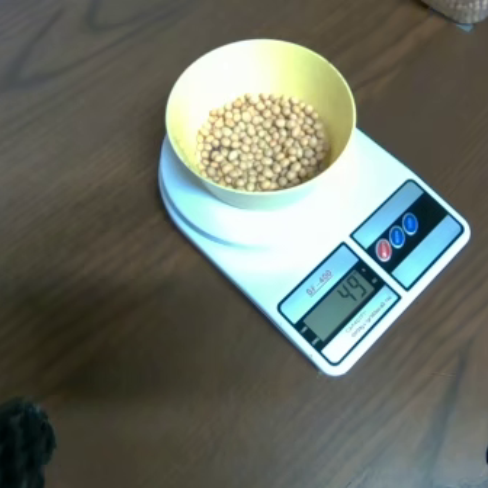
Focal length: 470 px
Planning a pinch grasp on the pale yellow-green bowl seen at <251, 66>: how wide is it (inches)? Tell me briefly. The pale yellow-green bowl seen at <251, 66> is approximately 4.6 in in width.
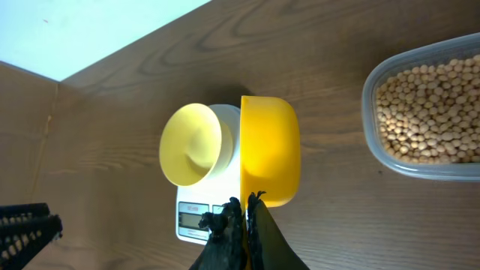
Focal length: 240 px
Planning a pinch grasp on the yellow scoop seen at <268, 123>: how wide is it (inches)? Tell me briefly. The yellow scoop seen at <268, 123> is approximately 1.1 in in width.
